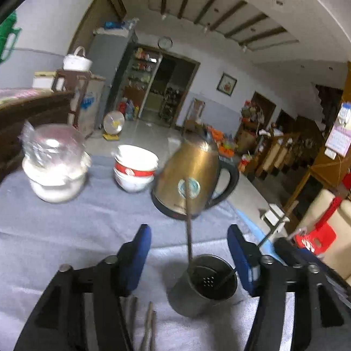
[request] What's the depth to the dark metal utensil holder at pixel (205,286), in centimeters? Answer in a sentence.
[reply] The dark metal utensil holder at pixel (205,286) is at a depth of 21.9 centimeters.
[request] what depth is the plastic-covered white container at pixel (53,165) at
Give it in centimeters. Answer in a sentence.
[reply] Seen from the camera, the plastic-covered white container at pixel (53,165) lies at a depth of 26.9 centimeters.
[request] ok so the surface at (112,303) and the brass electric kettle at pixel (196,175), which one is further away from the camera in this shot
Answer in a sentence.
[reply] Of the surface at (112,303) and the brass electric kettle at pixel (196,175), the one sitting further away is the brass electric kettle at pixel (196,175).
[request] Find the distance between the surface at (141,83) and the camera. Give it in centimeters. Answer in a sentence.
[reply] The surface at (141,83) is at a depth of 390.6 centimeters.
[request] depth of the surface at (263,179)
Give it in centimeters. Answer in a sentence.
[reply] From the viewpoint of this photo, the surface at (263,179) is 282.1 centimeters away.
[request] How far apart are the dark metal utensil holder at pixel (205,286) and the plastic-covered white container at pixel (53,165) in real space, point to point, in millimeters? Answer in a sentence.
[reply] A string stretched from the dark metal utensil holder at pixel (205,286) to the plastic-covered white container at pixel (53,165) would measure 359 millimeters.
